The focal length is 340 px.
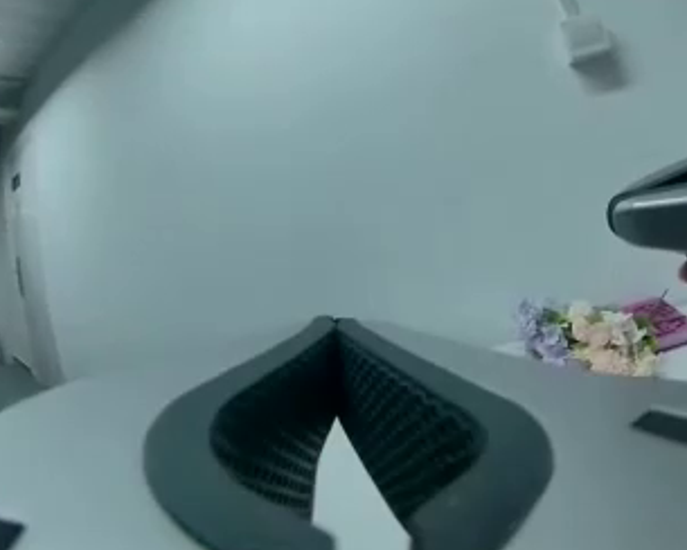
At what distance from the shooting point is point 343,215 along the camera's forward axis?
84.4 cm

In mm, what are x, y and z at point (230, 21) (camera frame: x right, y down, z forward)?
(-372, -793, 844)

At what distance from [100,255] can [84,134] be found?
2.120ft

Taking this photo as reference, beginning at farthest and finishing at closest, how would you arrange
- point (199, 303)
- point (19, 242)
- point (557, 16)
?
1. point (19, 242)
2. point (199, 303)
3. point (557, 16)

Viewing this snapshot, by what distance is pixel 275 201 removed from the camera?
3.045 ft

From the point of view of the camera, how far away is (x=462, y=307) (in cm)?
77.3

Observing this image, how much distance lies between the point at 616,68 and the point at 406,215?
0.56m

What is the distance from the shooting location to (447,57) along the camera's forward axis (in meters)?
0.63

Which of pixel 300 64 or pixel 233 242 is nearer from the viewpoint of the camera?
pixel 300 64

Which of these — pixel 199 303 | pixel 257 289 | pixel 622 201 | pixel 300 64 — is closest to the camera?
pixel 622 201

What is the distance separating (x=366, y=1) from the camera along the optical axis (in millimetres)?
656

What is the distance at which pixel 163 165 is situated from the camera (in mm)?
1124

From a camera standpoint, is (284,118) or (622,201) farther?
(284,118)

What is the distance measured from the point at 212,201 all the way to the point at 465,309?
808 millimetres

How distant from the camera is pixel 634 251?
1.919 feet

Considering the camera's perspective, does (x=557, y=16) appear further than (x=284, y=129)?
No

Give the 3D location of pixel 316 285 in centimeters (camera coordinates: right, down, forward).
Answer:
(-7.2, 2.8, 93.4)

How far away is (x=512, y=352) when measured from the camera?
2.261ft

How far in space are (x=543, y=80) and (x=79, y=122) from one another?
206.5 cm

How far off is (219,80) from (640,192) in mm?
1116

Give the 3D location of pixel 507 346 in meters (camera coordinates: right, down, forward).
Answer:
(0.346, 0.165, 0.722)

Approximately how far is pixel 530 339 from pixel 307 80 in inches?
31.17

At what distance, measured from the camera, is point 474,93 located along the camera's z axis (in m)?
0.63
